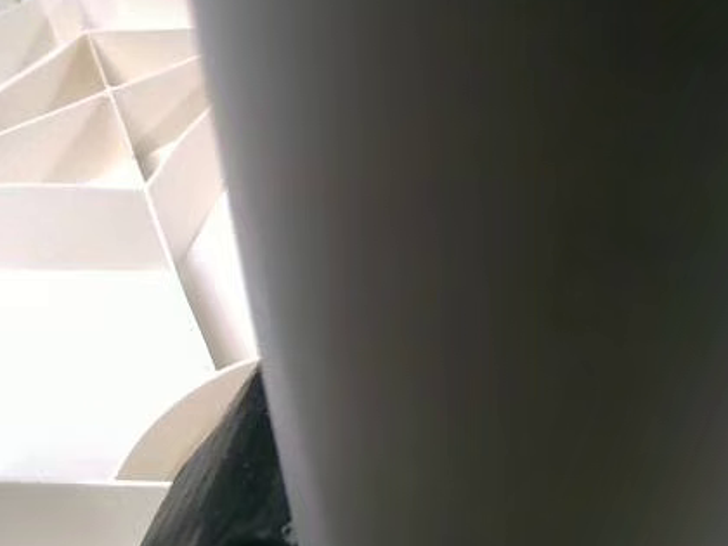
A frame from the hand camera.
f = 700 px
**Question:** how far is point x=692, y=155 from point x=448, y=71 in real life
Give it in millimetres.
**Answer:** 16

**Question:** Tell me the distance from the camera to point x=448, y=71. Give it in millimetres.
**Answer:** 43

**Question:** distance camera point x=701, y=295
Give it in millimetres.
**Answer:** 45

**Question:** what is distance of point x=248, y=533 to the camera
Give it in millimetres.
**Answer:** 61

**Question:** What's the depth of point x=292, y=37 in this frame, in millimetres?
**Answer:** 46

**Question:** Guess how far point x=692, y=155 is from the lens. Give it in millimetres.
**Answer:** 41

**Question:** How far away from the viewer does point x=418, y=352 sit, in millimetres?
**Answer:** 53

**Question:** How far away does point x=590, y=505 sit from the point where this was shot, in millimetres?
**Answer:** 57

